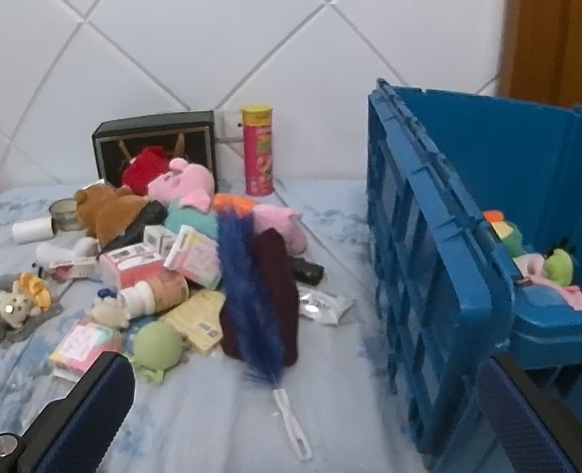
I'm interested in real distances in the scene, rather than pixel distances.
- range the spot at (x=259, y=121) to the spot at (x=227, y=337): 50 centimetres
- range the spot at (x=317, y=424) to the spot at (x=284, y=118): 75 centimetres
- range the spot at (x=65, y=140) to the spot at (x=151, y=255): 62 centimetres
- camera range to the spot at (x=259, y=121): 87 centimetres
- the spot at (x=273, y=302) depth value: 55 centimetres
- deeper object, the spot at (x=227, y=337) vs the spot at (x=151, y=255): The spot at (x=151, y=255)
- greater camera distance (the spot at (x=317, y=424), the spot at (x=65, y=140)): The spot at (x=65, y=140)
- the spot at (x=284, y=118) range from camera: 100 centimetres
